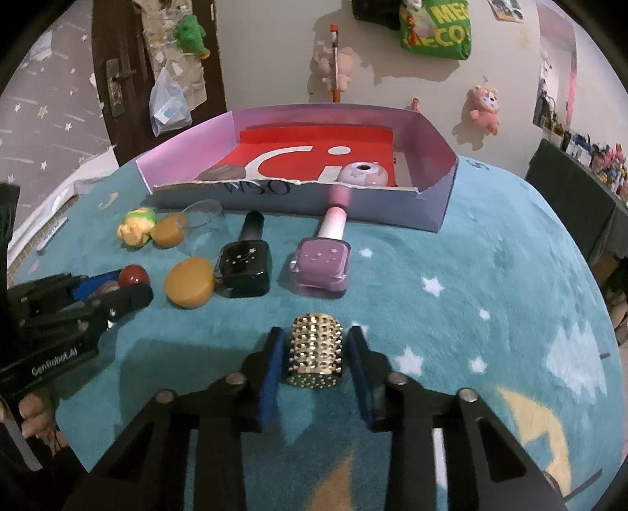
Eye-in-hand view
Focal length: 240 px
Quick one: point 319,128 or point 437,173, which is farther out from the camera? Point 319,128 is the farther one.
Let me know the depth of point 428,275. Looks like 0.154 m.
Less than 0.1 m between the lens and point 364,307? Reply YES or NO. NO
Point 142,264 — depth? About 0.179 m from the camera.
